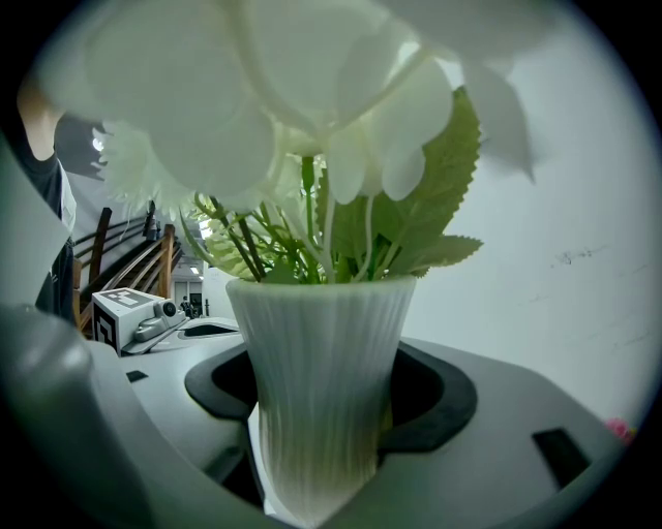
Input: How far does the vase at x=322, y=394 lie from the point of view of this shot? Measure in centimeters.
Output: 6.8 centimeters.
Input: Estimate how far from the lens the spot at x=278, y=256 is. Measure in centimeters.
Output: 7.6 centimeters.
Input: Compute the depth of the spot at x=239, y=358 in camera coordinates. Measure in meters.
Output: 0.070 meters.
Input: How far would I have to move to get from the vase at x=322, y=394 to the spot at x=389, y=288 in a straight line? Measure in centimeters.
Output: 6.6 centimeters.
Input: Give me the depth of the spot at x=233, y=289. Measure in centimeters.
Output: 6.7 centimeters.
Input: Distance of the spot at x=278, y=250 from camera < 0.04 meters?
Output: No.
